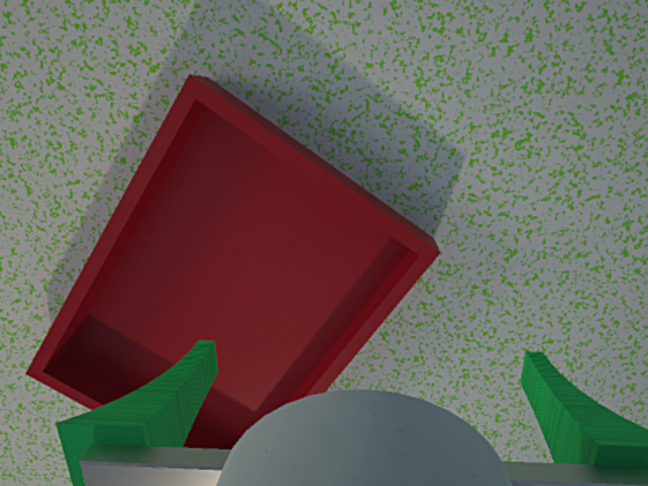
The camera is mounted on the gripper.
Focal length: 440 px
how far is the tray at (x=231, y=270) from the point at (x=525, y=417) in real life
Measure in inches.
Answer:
7.2 inches
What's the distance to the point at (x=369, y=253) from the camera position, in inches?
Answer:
8.4 inches
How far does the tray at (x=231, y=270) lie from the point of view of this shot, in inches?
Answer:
8.8 inches
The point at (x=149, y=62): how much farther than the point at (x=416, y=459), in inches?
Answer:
5.1 inches
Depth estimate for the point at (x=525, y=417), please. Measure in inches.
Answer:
9.4 inches
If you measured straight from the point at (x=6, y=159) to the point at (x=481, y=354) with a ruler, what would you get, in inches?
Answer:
10.1 inches
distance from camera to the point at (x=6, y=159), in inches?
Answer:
8.7 inches
